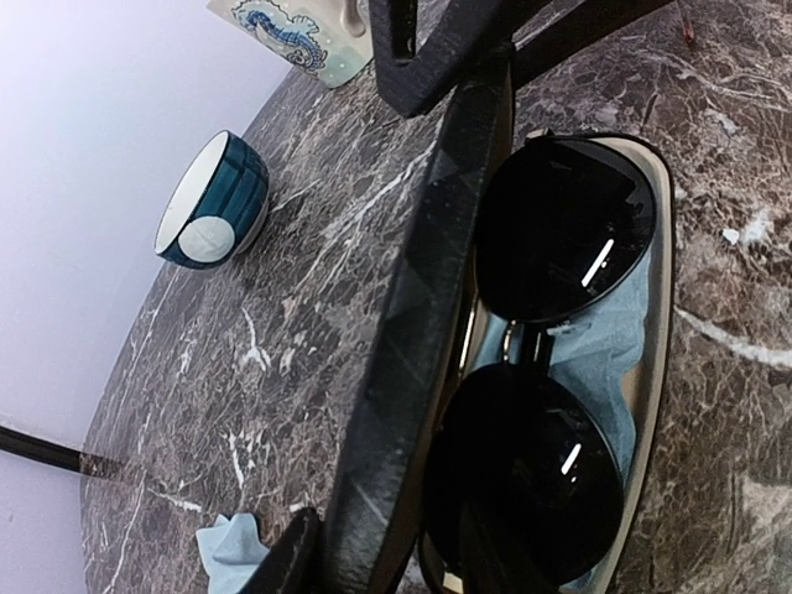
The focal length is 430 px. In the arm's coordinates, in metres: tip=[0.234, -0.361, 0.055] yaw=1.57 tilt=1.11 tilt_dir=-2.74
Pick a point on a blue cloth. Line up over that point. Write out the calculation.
Blue cloth: at (232, 553)
Going straight down, the gripper lands at: (484, 521)
Error right in the picture ≈ -0.126 m
Error up in the picture ≈ -0.017 m
Picture right, in the arm's axes = (cos(yaw), sin(yaw)) = (cos(1.57), sin(1.57)) = (0.001, 1.000)
Picture up, in the arm's axes = (-sin(yaw), cos(yaw)) = (-1.000, 0.001)
Move = error right × picture right + error up × picture up = -0.126 × (0.001, 1.000) + (-0.017) × (-1.000, 0.001) = (0.017, -0.126) m
New position = tip + move = (0.234, -0.361) + (0.017, -0.126) = (0.251, -0.487) m
Distance to move = √(0.017² + (-0.126)²) = 0.127 m
Already lined up (within 0.02 m)? 0.127 ≥ 0.02, so no
